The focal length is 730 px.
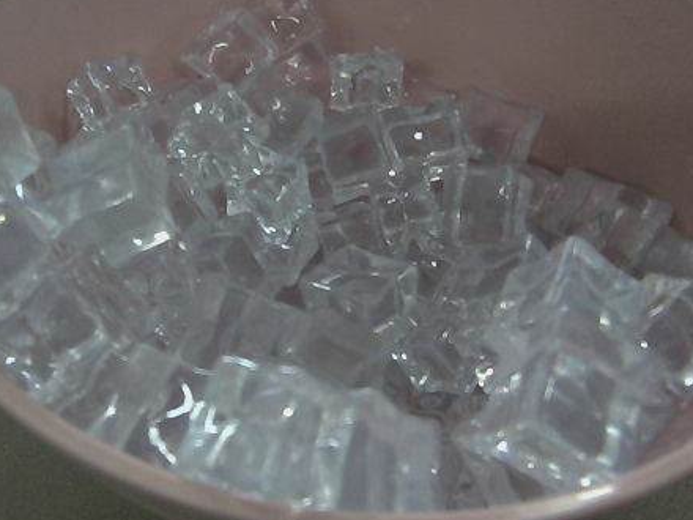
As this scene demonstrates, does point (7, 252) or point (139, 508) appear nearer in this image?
point (7, 252)

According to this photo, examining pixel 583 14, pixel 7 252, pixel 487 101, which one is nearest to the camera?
pixel 7 252

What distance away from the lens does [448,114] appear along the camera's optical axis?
22.1 cm

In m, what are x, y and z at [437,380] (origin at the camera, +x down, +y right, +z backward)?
(0.028, 0.021, -0.175)

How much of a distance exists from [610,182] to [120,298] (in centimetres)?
14.9

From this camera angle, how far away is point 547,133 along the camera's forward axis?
0.781ft

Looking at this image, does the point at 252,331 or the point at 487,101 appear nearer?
the point at 252,331

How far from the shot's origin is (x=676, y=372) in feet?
0.511

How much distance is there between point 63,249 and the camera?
5.60 inches

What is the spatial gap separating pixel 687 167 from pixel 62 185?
0.160 meters

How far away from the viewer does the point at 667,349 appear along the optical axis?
159 millimetres

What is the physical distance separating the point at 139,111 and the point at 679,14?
0.496ft

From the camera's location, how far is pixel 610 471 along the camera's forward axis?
0.133 meters

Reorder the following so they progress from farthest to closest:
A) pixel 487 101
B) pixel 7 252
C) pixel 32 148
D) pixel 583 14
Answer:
pixel 487 101, pixel 583 14, pixel 32 148, pixel 7 252

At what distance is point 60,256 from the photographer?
140 millimetres

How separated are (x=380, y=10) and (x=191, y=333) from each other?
138mm

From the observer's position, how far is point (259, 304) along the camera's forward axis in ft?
0.545

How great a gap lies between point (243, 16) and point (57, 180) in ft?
0.337

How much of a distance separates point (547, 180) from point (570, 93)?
0.030m

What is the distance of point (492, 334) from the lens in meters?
0.165

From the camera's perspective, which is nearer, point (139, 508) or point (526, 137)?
point (139, 508)

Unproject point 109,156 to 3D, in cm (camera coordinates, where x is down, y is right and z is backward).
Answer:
(-2.4, -5.4, -16.4)

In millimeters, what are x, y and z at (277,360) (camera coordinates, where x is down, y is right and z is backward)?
(22, -15, -163)
